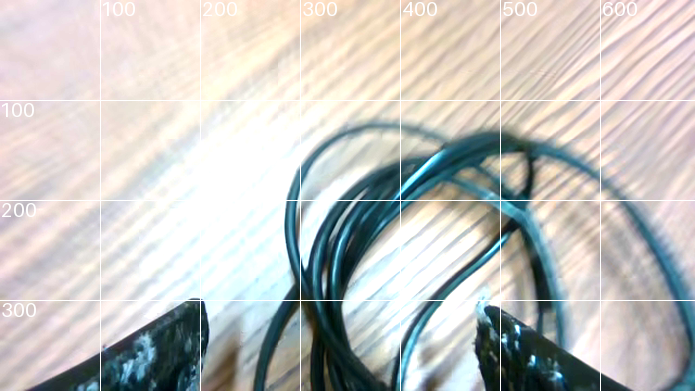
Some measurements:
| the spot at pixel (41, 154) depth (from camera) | 6.3 in |
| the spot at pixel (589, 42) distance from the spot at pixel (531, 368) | 8.9 in |
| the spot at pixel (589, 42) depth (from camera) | 8.5 in |
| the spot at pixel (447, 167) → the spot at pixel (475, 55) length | 3.5 in |
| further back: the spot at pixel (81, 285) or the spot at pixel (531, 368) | The spot at pixel (81, 285) |
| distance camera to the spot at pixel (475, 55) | 8.0 in |
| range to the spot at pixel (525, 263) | 6.5 in |
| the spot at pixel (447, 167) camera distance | 6.1 in |
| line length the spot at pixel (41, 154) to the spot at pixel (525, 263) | 9.1 in |
